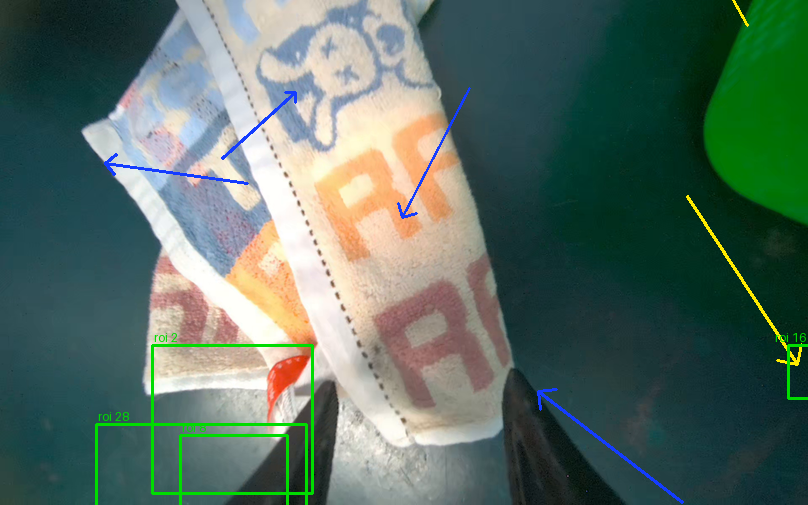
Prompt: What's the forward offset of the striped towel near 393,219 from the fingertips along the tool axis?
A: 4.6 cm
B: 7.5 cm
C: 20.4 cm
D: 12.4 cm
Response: A

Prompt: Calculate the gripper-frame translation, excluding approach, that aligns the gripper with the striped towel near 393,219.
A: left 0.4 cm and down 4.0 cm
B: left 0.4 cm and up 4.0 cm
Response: B

